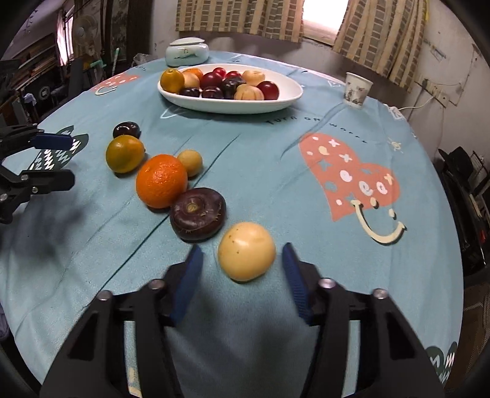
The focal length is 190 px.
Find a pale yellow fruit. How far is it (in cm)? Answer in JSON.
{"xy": [246, 251], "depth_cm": 10.2}
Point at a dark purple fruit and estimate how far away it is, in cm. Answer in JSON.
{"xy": [197, 214], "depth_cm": 12.8}
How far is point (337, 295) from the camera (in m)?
0.064
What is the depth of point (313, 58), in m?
0.795
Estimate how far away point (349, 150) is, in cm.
22.7
